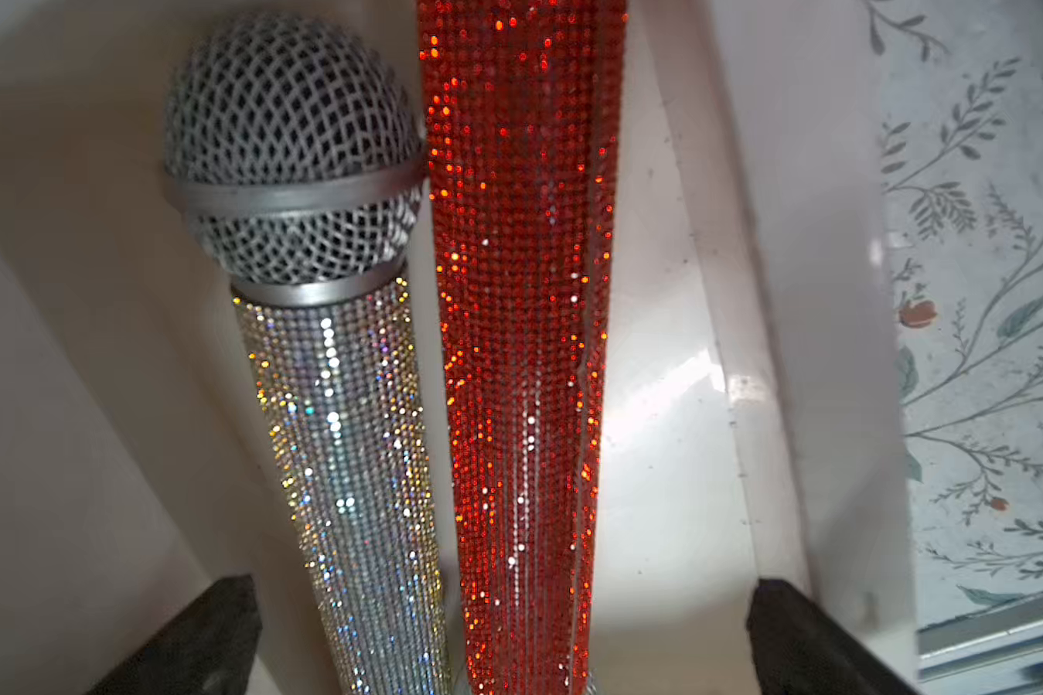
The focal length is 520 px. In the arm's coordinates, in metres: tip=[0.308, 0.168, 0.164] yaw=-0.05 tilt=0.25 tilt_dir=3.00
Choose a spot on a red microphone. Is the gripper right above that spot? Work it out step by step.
Red microphone: pixel (522, 304)
Where the gripper would land: (535, 504)
Error right in the image ≈ -0.004 m
Error up in the image ≈ 0.046 m
Image right, in the arm's axes = (cos(yaw), sin(yaw)) = (cos(-0.05), sin(-0.05)) = (0.999, -0.050)
Image up, in the arm's axes = (-sin(yaw), cos(yaw)) = (0.050, 0.999)
Move = error right × image right + error up × image up = -0.004 × (0.999, -0.050) + 0.046 × (0.050, 0.999) = (-0.002, 0.046) m
New position = tip + move = (0.308, 0.168) + (-0.002, 0.046) = (0.306, 0.214) m
Distance to move = √((-0.002)² + 0.046²) = 0.046 m
Lined up (within 0.02 m)? 0.046 ≥ 0.02, so no
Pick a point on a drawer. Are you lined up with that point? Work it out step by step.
Drawer: pixel (674, 385)
Where the gripper would land: (535, 504)
Error right in the image ≈ 0.032 m
Error up in the image ≈ 0.003 m
Image right, in the arm's axes = (cos(yaw), sin(yaw)) = (cos(-0.05), sin(-0.05)) = (0.999, -0.050)
Image up, in the arm's axes = (-sin(yaw), cos(yaw)) = (0.050, 0.999)
Move = error right × image right + error up × image up = 0.032 × (0.999, -0.050) + 0.003 × (0.050, 0.999) = (0.032, 0.001) m
New position = tip + move = (0.308, 0.168) + (0.032, 0.001) = (0.340, 0.169) m
Distance to move = √(0.032² + 0.001²) = 0.032 m
Lined up (within 0.02 m)? 0.032 ≥ 0.02, so no
